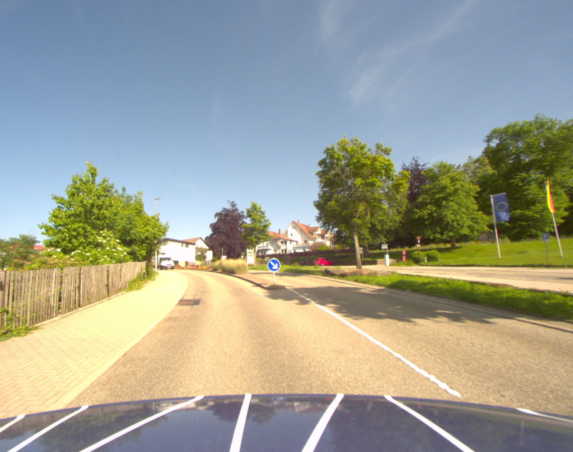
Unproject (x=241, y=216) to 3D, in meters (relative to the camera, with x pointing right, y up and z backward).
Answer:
(-13.83, 2.79, -78.98)

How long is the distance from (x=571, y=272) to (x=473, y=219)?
26.0 metres

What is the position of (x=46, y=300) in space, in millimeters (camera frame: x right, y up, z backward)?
(-5595, -1696, -5436)

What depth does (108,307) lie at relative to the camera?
307 inches

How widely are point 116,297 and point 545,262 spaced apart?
3484 cm

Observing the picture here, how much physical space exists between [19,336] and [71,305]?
200 centimetres

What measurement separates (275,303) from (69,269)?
21.8 ft

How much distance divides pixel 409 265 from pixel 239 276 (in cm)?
2676

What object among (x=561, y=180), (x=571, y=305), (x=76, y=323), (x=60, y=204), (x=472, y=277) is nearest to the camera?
(x=76, y=323)

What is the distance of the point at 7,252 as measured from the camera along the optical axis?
149 ft

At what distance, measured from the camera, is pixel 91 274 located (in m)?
7.69

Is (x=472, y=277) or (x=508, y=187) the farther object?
(x=508, y=187)

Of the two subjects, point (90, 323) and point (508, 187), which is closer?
point (90, 323)

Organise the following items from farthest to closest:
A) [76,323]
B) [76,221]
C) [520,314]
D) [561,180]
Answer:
[561,180] > [76,221] > [520,314] > [76,323]

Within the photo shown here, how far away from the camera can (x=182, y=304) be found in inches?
358

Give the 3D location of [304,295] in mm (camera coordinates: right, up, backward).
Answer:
(671, -2872, -11142)

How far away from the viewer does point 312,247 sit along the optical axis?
254 ft

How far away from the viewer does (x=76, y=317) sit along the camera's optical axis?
6.44 metres

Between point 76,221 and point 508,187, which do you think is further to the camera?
point 508,187

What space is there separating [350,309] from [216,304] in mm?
4451

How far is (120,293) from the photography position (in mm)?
10031

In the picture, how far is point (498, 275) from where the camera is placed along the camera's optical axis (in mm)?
19962

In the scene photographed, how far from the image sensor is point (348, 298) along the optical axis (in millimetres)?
10478
